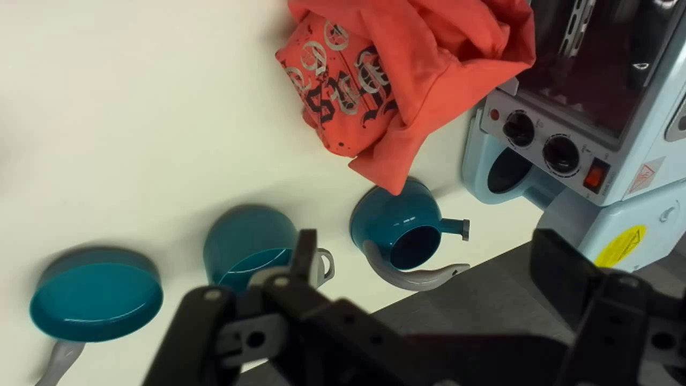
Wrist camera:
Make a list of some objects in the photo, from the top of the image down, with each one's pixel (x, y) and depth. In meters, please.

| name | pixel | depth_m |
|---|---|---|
| red cloth | [373, 79] | 0.316 |
| teal kettle | [396, 235] | 0.487 |
| teal frying pan | [102, 294] | 0.424 |

